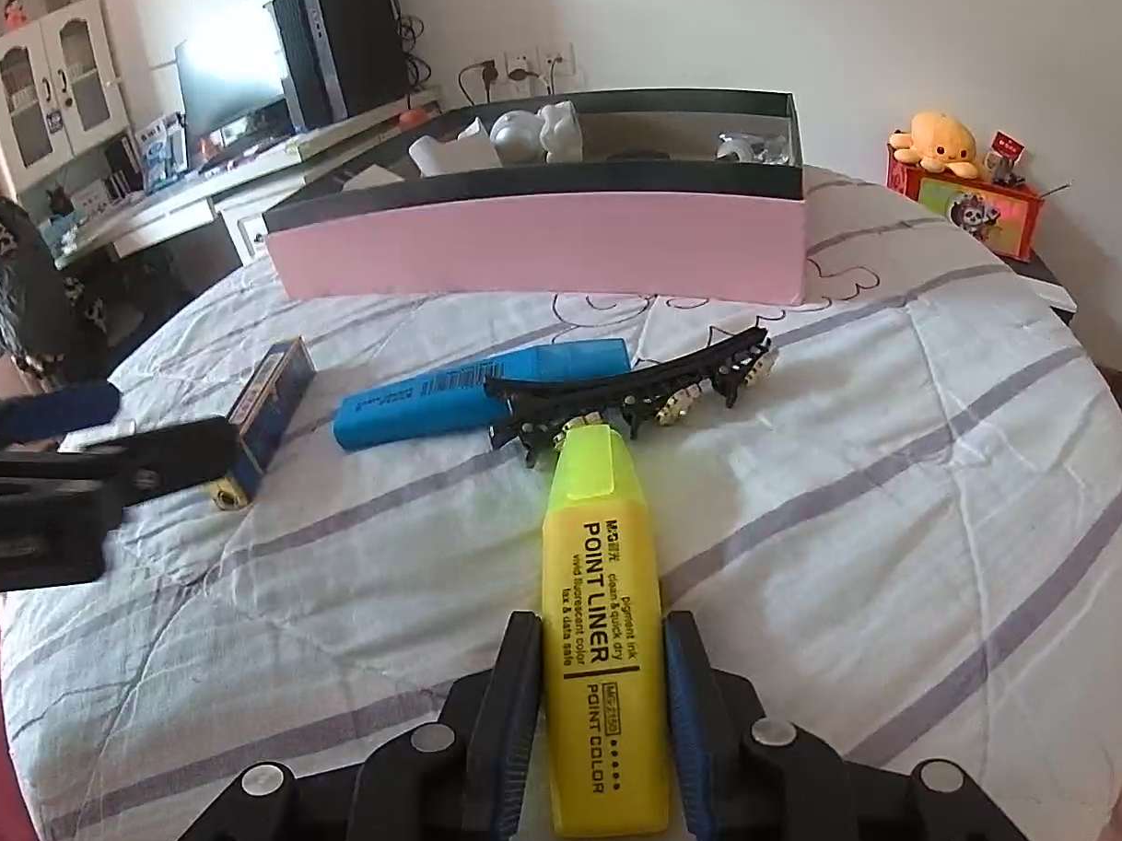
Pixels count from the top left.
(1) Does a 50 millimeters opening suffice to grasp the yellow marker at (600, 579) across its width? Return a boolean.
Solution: True
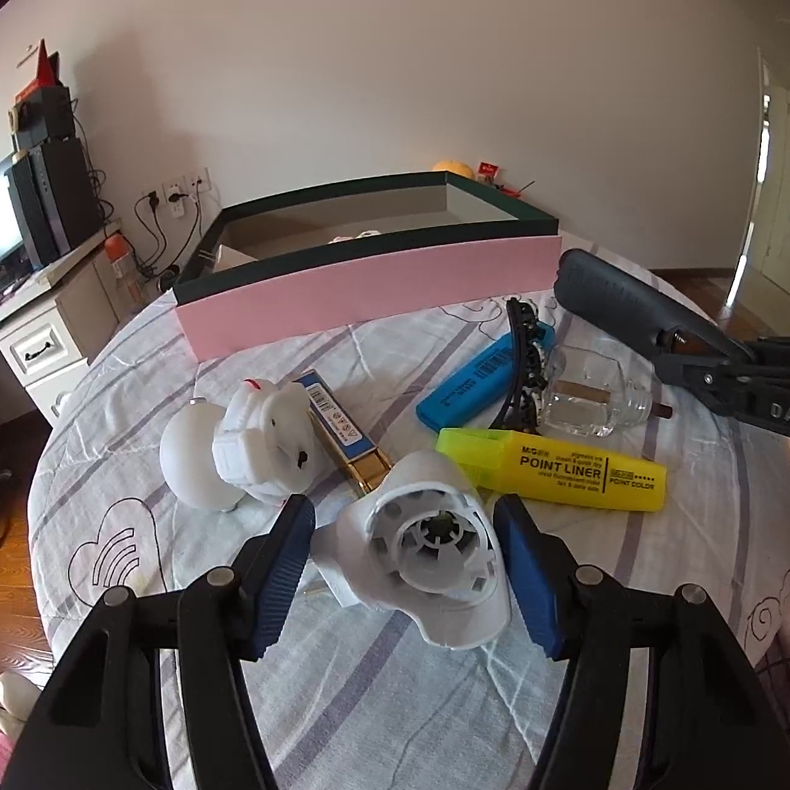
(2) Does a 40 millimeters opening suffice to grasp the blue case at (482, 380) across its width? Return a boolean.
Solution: True
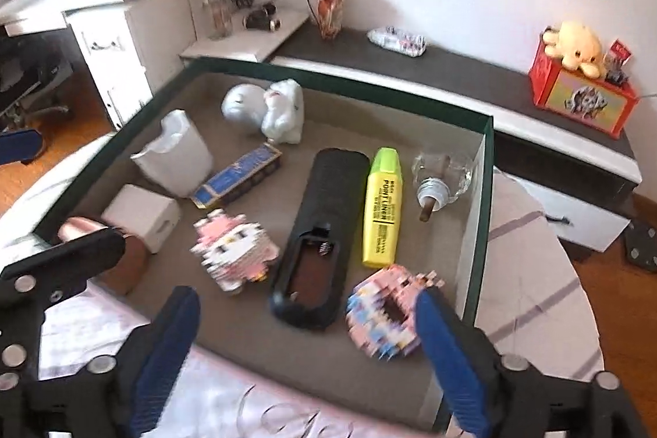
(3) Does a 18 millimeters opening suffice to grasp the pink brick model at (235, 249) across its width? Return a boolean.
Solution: False
